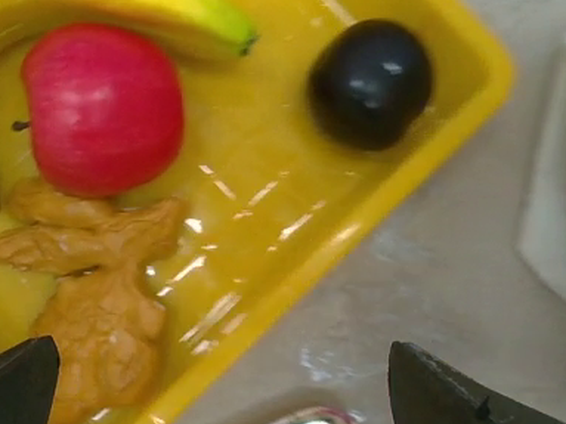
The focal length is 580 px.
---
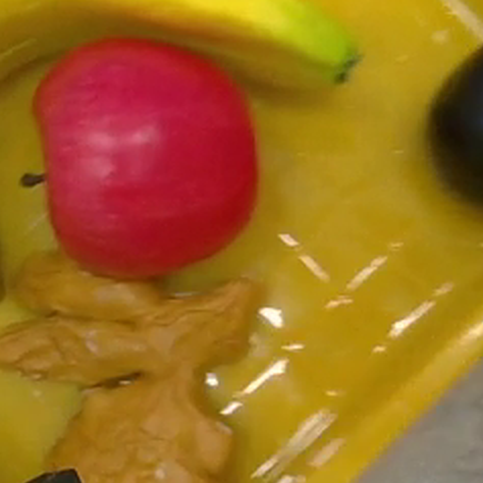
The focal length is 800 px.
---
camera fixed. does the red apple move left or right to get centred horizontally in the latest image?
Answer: right
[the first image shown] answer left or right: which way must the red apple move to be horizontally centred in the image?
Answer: right
